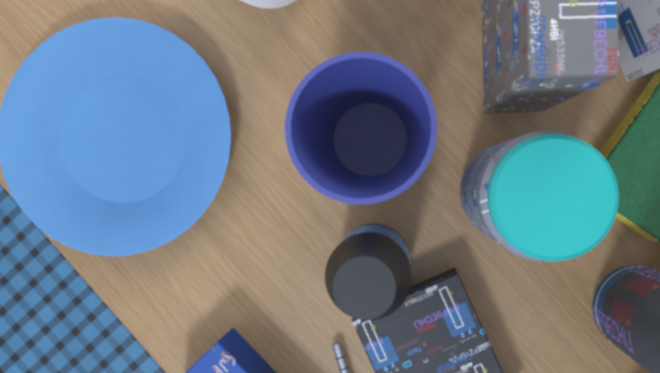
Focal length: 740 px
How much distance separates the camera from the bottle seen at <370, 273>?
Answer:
34.9 centimetres
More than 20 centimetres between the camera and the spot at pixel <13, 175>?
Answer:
Yes
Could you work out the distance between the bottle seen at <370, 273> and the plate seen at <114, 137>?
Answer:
22.2 centimetres
